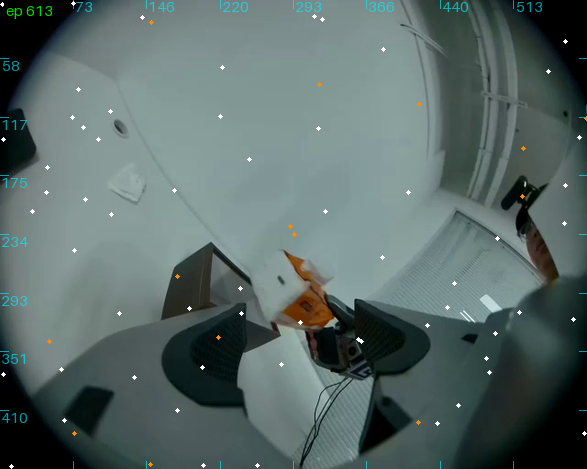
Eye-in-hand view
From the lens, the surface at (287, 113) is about 35.0 cm away.
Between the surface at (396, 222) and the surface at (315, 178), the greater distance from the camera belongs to the surface at (396, 222).
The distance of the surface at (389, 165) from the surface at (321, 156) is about 45.4 cm.
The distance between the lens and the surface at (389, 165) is 63.3 cm.
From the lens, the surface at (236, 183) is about 41.4 cm away.
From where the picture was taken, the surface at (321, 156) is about 47.4 cm away.
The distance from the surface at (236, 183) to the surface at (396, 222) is 107.9 cm.
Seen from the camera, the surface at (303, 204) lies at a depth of 55.6 cm.
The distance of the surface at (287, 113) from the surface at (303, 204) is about 33.4 cm.
